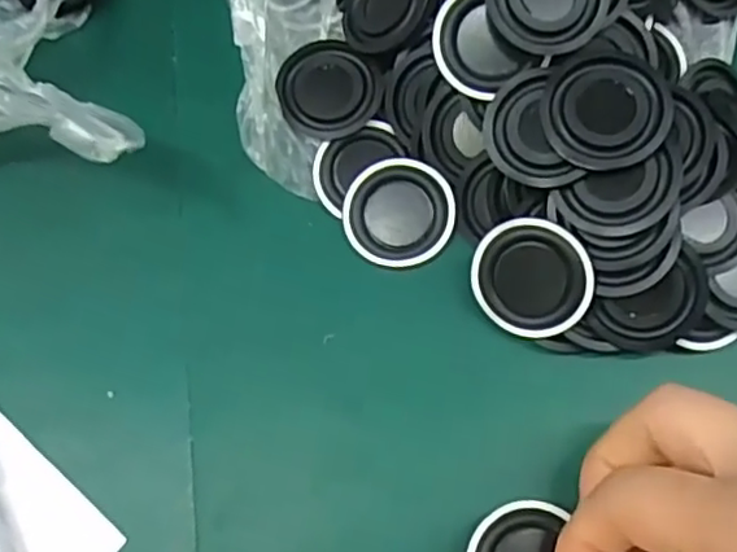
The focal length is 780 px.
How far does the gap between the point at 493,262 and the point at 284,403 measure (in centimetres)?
8.4

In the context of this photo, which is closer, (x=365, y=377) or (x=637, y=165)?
(x=637, y=165)

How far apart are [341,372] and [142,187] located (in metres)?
0.101

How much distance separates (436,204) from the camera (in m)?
0.273

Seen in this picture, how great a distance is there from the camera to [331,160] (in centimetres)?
28.2

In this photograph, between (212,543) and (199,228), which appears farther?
(199,228)

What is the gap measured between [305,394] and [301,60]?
12.1 centimetres

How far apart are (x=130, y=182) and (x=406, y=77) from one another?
10.7cm

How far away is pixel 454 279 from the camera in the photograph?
268 millimetres

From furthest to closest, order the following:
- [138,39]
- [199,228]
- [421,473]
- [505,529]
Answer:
[138,39] → [199,228] → [421,473] → [505,529]

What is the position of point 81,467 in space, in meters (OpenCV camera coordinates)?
(-0.094, 0.062, 0.255)

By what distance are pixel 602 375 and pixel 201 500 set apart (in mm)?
137

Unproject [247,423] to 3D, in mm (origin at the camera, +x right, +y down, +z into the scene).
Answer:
(-40, 49, 259)

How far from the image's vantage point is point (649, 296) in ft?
0.813

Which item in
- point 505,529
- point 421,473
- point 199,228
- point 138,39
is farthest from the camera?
point 138,39

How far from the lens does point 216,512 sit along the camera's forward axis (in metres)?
0.249

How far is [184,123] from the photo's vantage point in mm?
297

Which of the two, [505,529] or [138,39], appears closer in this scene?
[505,529]

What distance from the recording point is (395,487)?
253 millimetres

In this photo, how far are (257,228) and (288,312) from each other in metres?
0.034

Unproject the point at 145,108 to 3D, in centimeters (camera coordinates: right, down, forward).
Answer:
(-8.5, -6.4, 29.7)

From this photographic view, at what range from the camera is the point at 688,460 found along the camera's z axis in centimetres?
19.7

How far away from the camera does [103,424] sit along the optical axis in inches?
10.21
